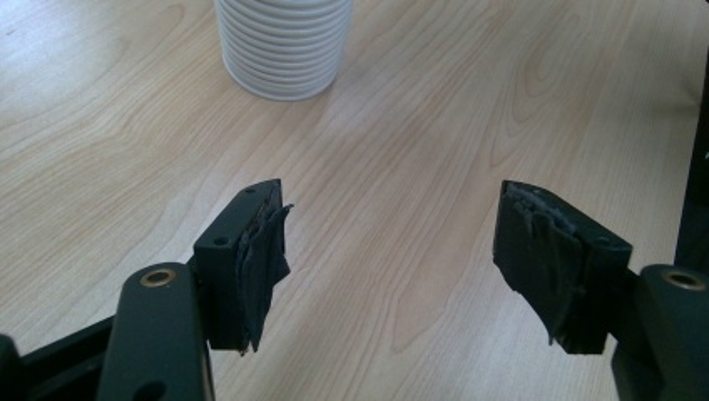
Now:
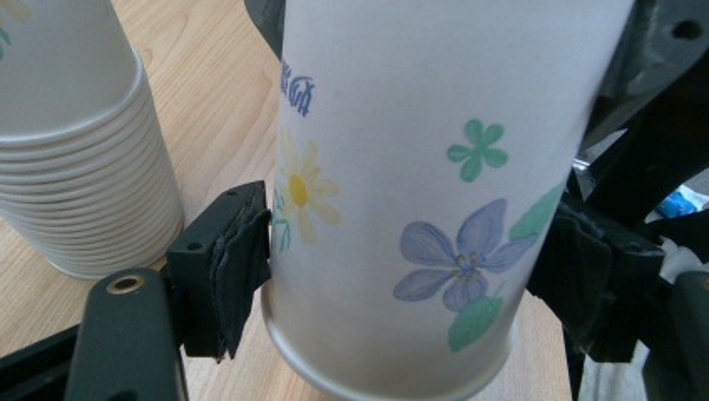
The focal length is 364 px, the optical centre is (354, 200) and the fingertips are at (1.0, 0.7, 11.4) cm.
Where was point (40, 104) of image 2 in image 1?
out of view
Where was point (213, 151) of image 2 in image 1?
[372, 19]
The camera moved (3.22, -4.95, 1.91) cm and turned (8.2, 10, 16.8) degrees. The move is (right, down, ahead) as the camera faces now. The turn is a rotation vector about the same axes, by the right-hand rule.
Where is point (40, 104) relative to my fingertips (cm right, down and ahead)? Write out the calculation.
Same point in image 1: out of view, so can't triangulate
Depth ≈ 11.1 cm
Right of the camera = (x − centre x) × depth ÷ focal length = (40 − 354) × 11.1 ÷ 364 = -9.6 cm
Down from the camera = (y − centre y) × depth ÷ focal length = (104 − 200) × 11.1 ÷ 364 = -2.9 cm
From the fingertips = (right, down, depth) − fingertips = (-9.6, -2.9, 11.1) − (1.0, 0.7, 11.4) = (-10.6, -3.6, -0.3) cm
Between the fingers? no
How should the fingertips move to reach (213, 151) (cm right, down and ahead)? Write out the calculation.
Same point in image 1: (372, 19)
Lens distortion: small
Without the rotation = (372, 19) rotated by (-8.2, -10, -16.8) degrees = (266, 88)
Shift in y = 88 − 151 = -63 px
Pixels from centre = 88 − 200 = -112 px
Depth = (focal length × move down − pixels from centre × move ahead) ÷ shift = (364 × (-4.95) − (-112) × 1.91) ÷ (-63) = (-1801.8 − (-213.92)) ÷ (-63) = -1587.88 ÷ (-63) = 25.2 cm
Right of the camera = (x − centre x) × depth ÷ focal length = (213 − 354) × 25.2 ÷ 364 = -9.8 cm
Down from the camera = (y − centre y) × depth ÷ focal length = (151 − 200) × 25.2 ÷ 364 = -3.4 cm
From the fingertips = (right, down, depth) − fingertips = (-9.8, -3.4, 25.2) − (1.0, 0.7, 11.4) = (-10.8, -4.1, 13.8) cm
Between the fingers? no
